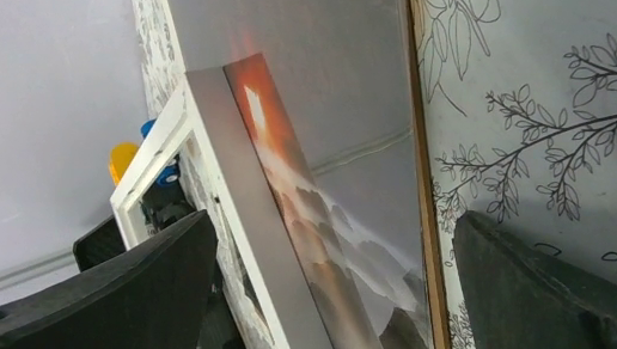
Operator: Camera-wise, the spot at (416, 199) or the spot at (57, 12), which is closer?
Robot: spot at (416, 199)
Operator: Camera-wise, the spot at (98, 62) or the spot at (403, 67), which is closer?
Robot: spot at (403, 67)
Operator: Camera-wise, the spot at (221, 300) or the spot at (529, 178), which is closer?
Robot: spot at (529, 178)
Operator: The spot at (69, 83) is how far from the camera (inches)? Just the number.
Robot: 26.4
